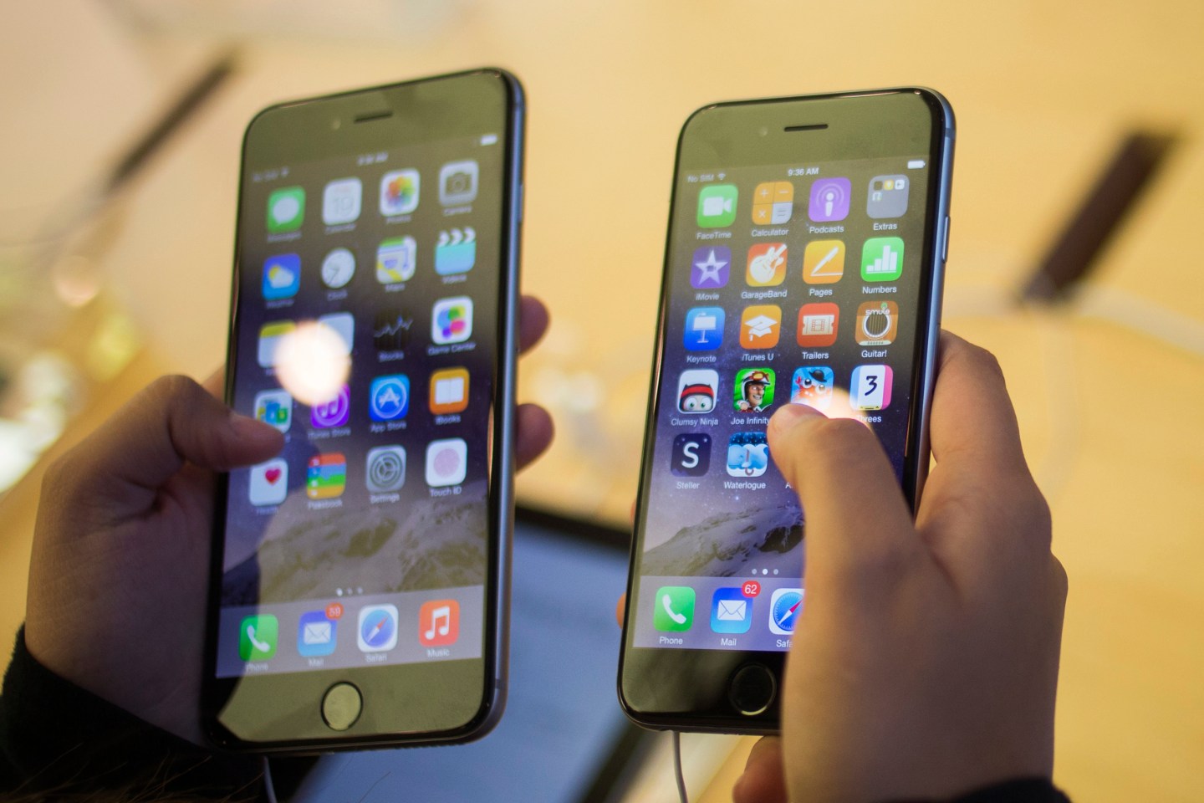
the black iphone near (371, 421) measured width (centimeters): 6.6
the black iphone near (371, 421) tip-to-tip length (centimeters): 15.4
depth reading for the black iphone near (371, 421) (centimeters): 30.4
